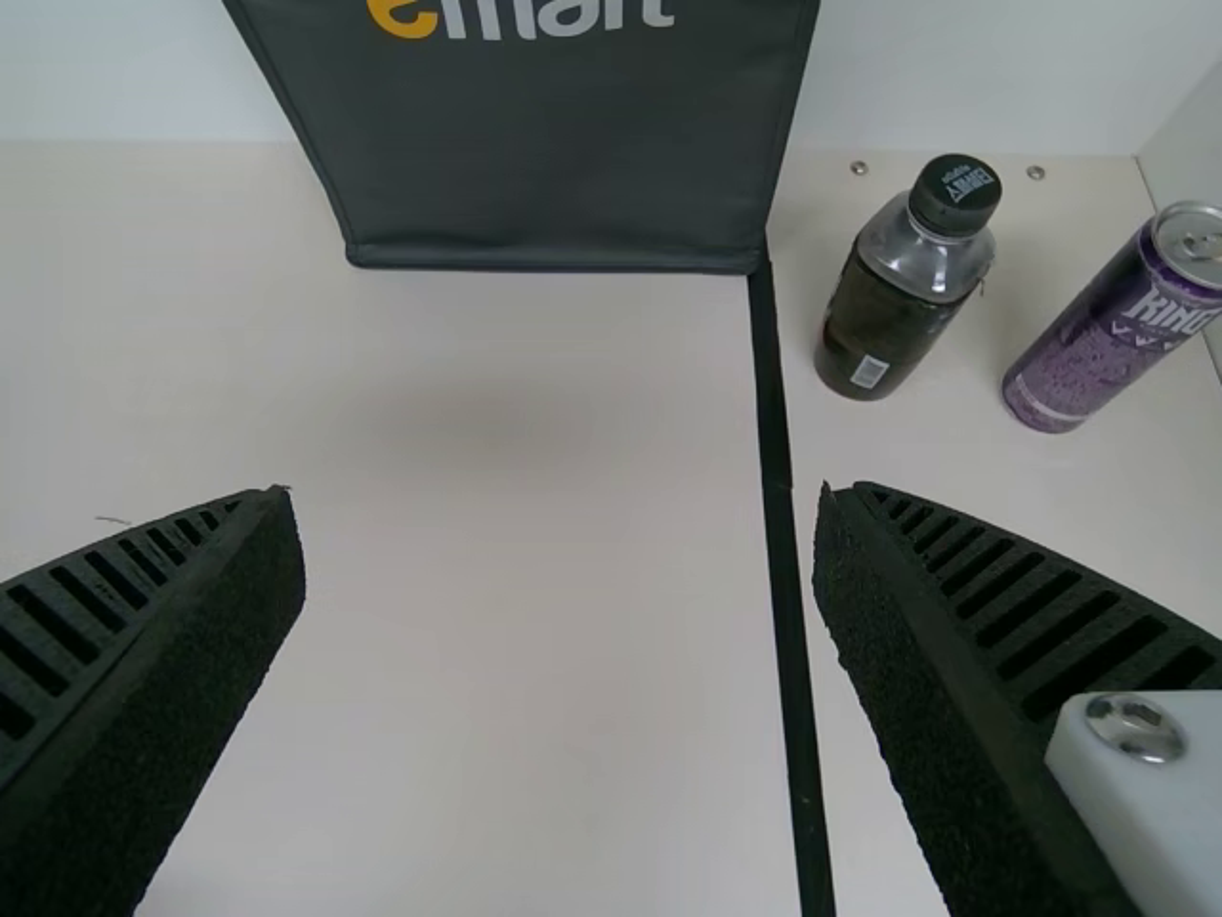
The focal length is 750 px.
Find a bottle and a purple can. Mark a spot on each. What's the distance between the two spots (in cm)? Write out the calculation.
Bottle: pixel (902, 295), depth: about 39.8 cm
Purple can: pixel (1114, 335), depth: about 40.2 cm
Offset across the image: about 11.9 cm
Depth offset = 40.2 - 39.8 = 0.4 cm
Straight-line distance = sqrt(offset across the image^2 + depth offset^2) = sqrt(11.9^2 + 0.4^2) = 11.9 cm
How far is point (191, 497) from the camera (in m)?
0.46
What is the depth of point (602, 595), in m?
0.44
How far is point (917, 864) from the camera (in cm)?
38.5
